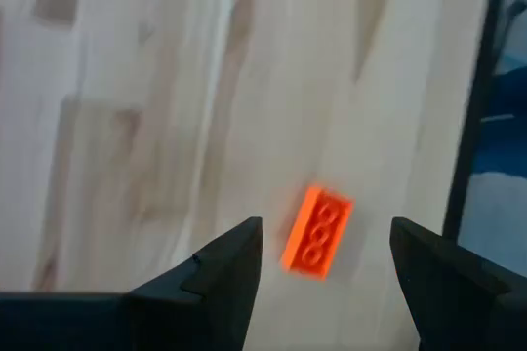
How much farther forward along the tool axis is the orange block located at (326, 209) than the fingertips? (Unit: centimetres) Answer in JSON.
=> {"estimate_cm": 12.2}
